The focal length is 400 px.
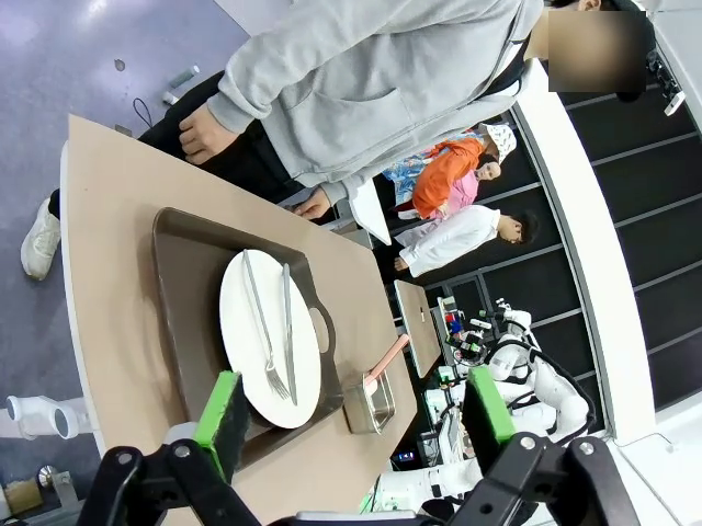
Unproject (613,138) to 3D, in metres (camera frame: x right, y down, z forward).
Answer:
(3.249, -1.614, 3.975)

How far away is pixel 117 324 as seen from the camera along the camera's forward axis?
0.319m

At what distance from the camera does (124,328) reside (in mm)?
324

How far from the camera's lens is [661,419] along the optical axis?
3500 millimetres

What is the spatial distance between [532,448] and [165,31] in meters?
2.595

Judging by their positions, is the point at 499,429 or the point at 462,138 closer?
the point at 499,429

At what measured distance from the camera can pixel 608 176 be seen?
3990 millimetres

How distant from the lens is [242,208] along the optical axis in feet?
2.004

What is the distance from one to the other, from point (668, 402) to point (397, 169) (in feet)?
14.547

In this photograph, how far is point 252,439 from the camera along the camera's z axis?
448mm

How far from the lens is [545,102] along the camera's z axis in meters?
4.273

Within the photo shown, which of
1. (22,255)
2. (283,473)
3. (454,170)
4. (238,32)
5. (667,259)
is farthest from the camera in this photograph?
(667,259)

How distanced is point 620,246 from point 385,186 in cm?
338.2

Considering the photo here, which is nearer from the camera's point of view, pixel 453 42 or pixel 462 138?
pixel 453 42

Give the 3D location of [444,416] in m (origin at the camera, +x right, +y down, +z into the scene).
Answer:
(0.577, 0.901, 2.274)

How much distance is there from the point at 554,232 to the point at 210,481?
488.5 centimetres

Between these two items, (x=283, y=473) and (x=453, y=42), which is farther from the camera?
(x=453, y=42)

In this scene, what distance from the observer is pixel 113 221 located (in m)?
0.346

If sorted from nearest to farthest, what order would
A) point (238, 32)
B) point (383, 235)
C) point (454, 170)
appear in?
point (383, 235), point (454, 170), point (238, 32)

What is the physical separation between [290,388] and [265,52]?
1.572ft

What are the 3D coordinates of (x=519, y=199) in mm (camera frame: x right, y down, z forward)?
(2023, -831, 4429)

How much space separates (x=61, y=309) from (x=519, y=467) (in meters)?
1.308

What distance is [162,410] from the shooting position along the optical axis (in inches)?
13.17
